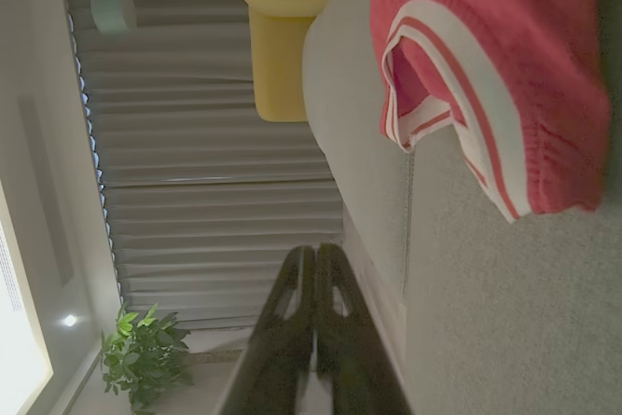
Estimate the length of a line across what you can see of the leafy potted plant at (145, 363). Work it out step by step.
Actual size ≈ 63.3 cm
Edge pixels: (102, 368), (187, 359)
Size in the image = √((187 - 102)² + (368 - 359)²) = 85 px
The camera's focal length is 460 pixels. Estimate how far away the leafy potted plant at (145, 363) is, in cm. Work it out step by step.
Depth = focal length × actual size / size in the image = 460 × 63.3 / 85 = 342.6 cm
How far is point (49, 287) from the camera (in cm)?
361.4
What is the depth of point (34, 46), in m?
3.471
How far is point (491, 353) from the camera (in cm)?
24.5
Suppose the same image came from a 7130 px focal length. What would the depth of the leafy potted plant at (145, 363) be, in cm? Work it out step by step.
Depth = focal length × actual size / size in the image = 7130 × 63.3 / 85 = 5309.8 cm
